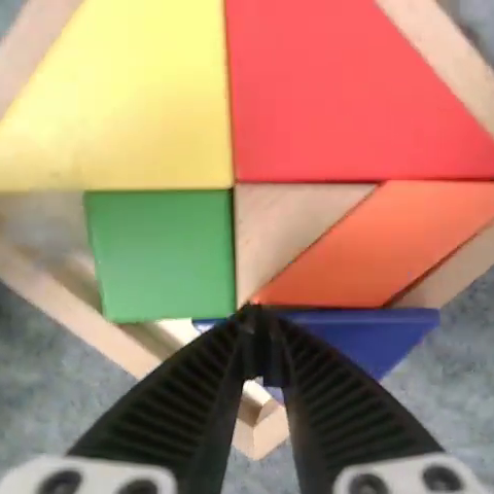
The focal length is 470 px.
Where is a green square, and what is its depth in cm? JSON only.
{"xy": [160, 252], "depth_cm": 12.1}
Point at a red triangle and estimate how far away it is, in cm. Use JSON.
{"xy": [344, 93], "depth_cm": 10.5}
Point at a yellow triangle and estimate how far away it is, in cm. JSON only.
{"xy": [139, 114], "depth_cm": 10.8}
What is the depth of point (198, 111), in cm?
10.7
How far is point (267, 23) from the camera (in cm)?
10.1
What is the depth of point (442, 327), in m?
0.14
